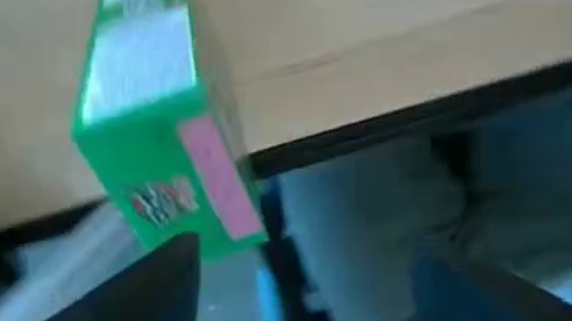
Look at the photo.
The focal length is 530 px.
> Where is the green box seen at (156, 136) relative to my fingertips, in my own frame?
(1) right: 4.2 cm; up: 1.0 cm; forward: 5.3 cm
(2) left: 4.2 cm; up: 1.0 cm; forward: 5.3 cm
(2) left: 4.2 cm; up: 1.0 cm; forward: 5.3 cm
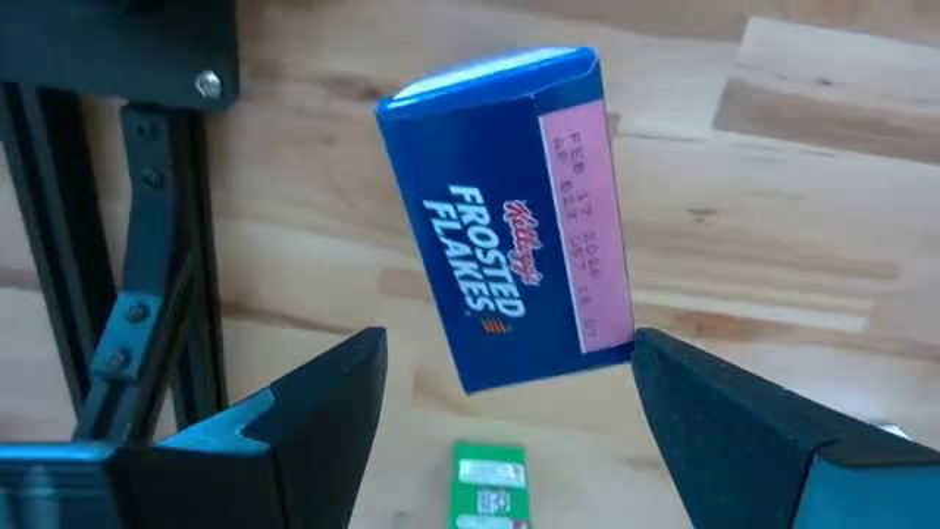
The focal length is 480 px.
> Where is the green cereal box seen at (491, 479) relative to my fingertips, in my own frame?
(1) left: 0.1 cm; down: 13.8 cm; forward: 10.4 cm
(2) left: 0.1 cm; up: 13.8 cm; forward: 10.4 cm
(1) left: 0.1 cm; down: 13.8 cm; forward: 10.4 cm
